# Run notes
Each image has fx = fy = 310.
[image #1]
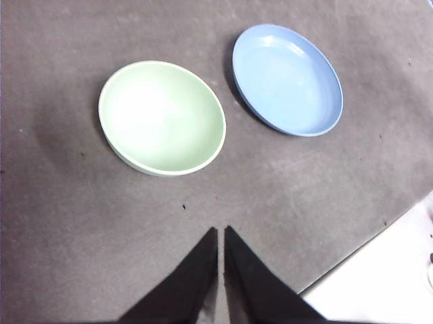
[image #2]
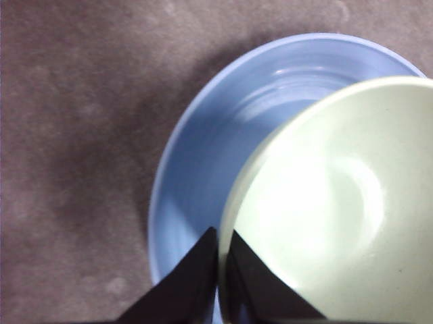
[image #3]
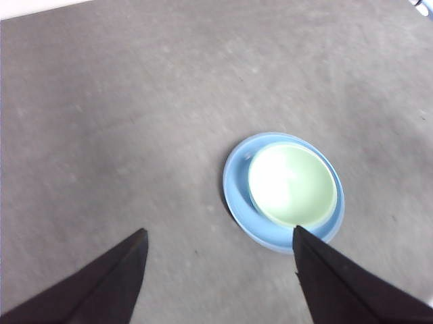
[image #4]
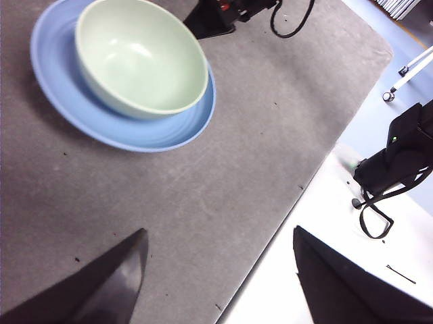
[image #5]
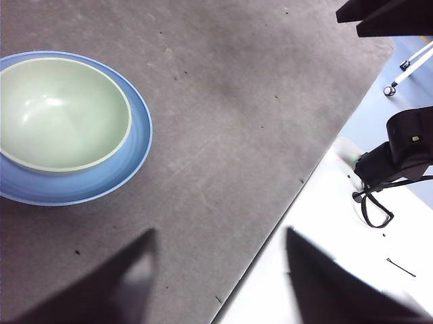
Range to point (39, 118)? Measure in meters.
0.325m.
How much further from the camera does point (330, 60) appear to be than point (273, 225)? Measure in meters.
0.252m.
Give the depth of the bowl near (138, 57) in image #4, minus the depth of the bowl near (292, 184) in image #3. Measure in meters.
-0.076m.
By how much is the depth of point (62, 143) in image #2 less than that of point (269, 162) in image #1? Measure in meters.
0.278m.
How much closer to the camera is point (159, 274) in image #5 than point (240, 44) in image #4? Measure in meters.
0.251m.
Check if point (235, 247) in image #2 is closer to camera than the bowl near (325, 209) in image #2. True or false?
True.
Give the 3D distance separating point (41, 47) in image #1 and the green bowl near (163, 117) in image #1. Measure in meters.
0.158m.
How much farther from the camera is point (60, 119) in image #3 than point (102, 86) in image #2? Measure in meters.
0.328m.
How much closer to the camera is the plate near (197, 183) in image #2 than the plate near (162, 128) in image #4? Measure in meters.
0.254m.
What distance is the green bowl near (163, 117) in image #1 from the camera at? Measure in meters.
0.377m.
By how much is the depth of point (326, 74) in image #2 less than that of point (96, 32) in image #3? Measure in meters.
0.397m.
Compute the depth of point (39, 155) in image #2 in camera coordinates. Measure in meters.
0.149m.
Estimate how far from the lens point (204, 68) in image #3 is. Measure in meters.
0.590m.
